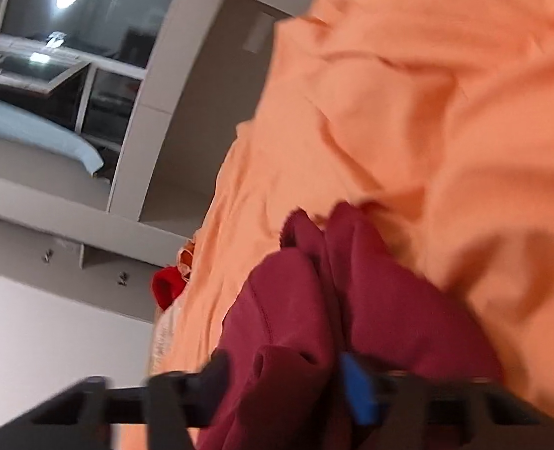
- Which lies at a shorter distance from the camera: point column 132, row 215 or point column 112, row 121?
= point column 132, row 215
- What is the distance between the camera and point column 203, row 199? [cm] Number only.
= 256
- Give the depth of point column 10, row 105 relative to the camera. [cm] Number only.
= 202
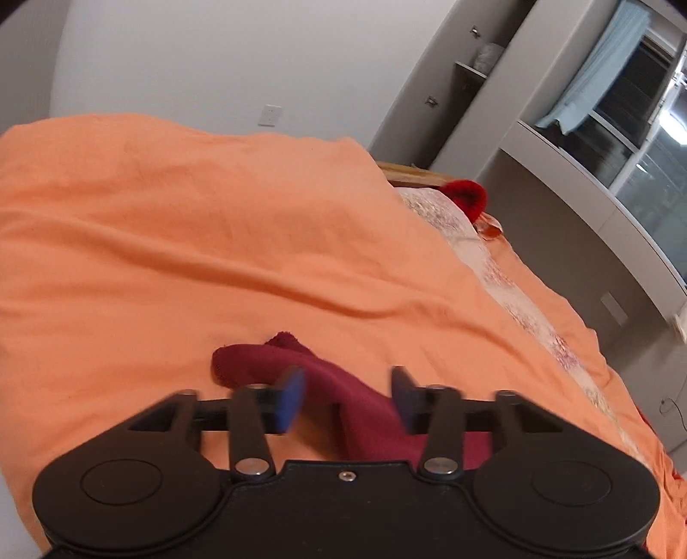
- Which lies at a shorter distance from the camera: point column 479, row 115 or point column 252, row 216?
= point column 252, row 216
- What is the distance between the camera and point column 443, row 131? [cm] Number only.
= 200
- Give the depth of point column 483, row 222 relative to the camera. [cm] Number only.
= 111
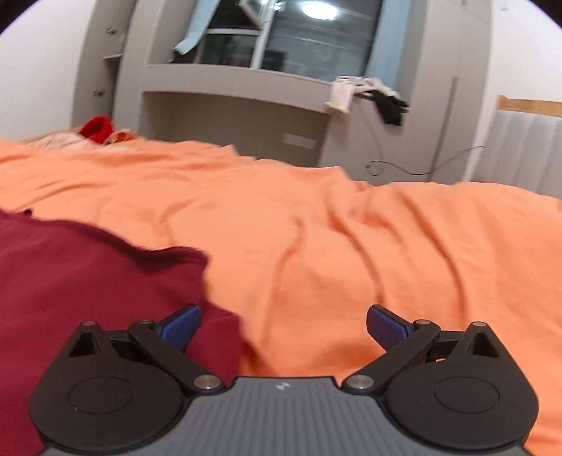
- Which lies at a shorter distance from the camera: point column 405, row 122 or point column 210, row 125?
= point column 405, row 122
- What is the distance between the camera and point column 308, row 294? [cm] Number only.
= 19
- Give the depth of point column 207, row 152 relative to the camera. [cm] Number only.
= 101
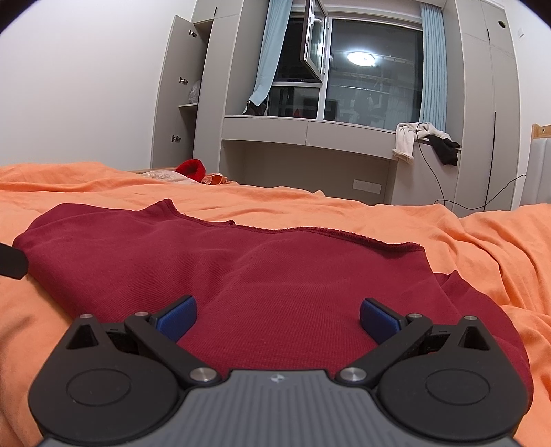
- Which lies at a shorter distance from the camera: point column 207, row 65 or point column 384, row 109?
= point column 207, row 65
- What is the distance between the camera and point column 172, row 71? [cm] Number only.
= 179
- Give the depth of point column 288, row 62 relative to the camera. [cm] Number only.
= 224
